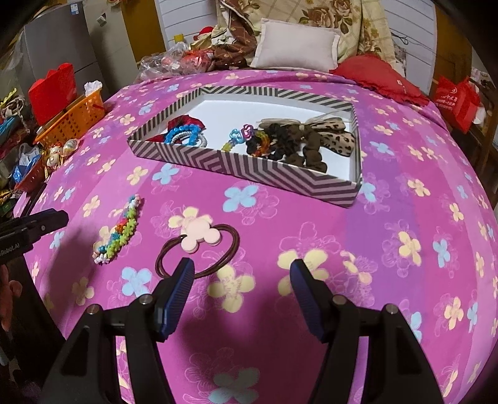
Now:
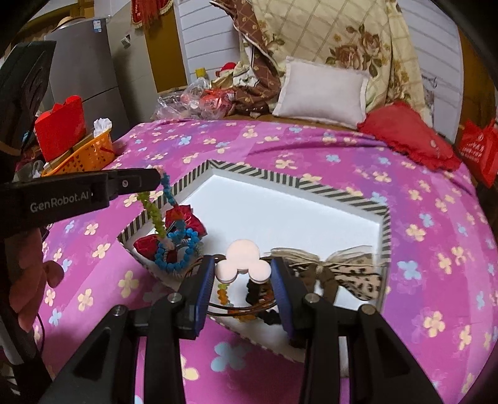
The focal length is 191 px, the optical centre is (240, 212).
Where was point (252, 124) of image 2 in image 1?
[232, 71]
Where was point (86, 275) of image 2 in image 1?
[91, 188]
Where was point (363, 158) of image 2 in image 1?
[333, 88]
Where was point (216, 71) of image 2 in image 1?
[194, 36]
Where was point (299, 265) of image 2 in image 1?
[285, 125]
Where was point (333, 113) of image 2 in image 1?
[306, 62]
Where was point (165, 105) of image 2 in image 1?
[149, 67]
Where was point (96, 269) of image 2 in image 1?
[103, 180]
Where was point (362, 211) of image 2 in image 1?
[331, 109]
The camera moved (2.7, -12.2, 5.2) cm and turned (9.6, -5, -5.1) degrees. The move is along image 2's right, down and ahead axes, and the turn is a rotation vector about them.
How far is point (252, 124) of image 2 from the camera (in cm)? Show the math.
In image 1: (232, 71)
Lens distortion: too large to triangulate
Depth ≈ 59.1 cm
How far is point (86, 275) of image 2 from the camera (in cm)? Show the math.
In image 1: (91, 188)
Lens distortion: too large to triangulate
Depth ≈ 22.6 cm
